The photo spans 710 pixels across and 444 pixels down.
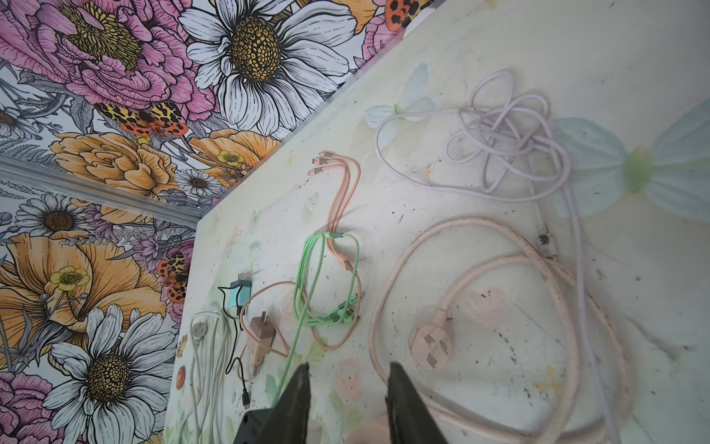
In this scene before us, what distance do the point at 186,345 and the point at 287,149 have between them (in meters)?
0.551

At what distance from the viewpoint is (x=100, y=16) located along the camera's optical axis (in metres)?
0.361

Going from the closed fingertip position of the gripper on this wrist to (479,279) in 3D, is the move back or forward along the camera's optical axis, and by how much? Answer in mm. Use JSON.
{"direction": "forward", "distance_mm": 132}

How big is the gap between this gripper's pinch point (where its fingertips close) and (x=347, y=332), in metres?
0.229

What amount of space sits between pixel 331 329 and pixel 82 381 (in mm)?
706

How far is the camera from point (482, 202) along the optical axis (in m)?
0.240

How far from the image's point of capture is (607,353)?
6.48 inches

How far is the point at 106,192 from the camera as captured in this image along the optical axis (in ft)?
2.349

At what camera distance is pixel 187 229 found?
0.869 m

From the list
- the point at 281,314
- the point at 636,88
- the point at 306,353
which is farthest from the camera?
the point at 281,314

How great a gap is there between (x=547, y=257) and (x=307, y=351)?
30.2cm

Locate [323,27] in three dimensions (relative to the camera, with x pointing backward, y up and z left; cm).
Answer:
(-38.9, 30.4, 3.9)

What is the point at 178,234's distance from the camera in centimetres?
84.4

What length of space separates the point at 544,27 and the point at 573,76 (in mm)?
65

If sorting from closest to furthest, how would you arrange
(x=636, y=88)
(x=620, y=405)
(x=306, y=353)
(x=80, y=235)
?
(x=620, y=405) < (x=636, y=88) < (x=306, y=353) < (x=80, y=235)

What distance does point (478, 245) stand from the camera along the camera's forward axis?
23.3 cm

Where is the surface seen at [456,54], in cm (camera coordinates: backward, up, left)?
(-29.8, 20.3, -13.0)

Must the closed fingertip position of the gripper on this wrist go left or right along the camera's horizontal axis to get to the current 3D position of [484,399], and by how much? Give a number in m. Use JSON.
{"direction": "right", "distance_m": 0.113}

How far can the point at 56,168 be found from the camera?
0.636 metres

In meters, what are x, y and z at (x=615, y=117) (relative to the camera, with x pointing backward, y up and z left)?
(-0.189, 0.084, -0.203)

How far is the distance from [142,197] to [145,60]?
19.50 inches

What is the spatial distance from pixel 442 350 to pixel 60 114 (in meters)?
0.787

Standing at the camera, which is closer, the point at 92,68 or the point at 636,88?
the point at 636,88

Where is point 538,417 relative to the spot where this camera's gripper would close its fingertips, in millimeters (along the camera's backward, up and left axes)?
(-86, -74, -140)

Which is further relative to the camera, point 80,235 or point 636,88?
point 80,235

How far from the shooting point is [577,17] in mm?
221

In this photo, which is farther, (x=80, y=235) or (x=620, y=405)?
(x=80, y=235)
